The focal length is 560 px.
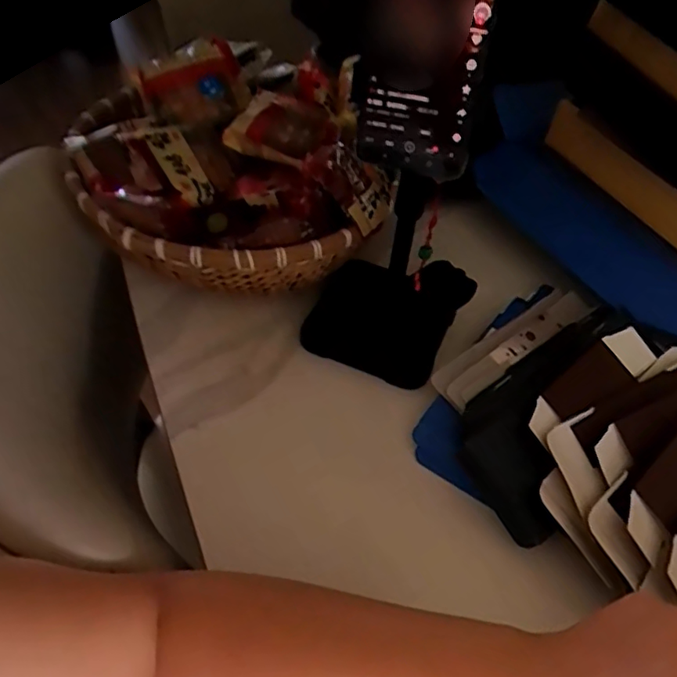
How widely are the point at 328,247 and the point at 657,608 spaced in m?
0.343

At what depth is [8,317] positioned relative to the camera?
2.567 ft

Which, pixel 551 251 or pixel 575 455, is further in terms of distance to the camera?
pixel 551 251

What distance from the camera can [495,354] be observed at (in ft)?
1.569

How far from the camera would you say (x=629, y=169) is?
534mm

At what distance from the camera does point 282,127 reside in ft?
1.610

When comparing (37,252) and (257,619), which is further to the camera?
(37,252)

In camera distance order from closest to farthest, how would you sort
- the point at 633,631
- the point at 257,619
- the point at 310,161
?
the point at 633,631 → the point at 257,619 → the point at 310,161

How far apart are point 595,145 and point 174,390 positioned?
46.2cm

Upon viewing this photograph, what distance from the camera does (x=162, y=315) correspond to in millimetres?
530

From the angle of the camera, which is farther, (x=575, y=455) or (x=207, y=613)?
(x=575, y=455)

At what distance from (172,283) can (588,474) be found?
0.380 m

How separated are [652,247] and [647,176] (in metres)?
0.069

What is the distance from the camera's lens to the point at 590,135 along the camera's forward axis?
21.68 inches

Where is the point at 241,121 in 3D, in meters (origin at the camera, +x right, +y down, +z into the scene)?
(-0.083, -0.186, 0.483)

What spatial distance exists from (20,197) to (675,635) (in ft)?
1.956

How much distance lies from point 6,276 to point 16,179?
0.255 metres

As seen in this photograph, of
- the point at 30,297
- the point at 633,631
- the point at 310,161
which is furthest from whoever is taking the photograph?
the point at 30,297

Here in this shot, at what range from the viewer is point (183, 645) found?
0.298 metres

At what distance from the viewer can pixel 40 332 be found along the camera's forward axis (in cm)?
81.9

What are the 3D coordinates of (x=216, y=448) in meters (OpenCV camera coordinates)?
(-0.100, 0.090, 0.464)

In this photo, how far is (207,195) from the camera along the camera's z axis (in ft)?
1.590

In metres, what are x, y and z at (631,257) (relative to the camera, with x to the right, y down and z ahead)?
(0.288, -0.080, 0.554)
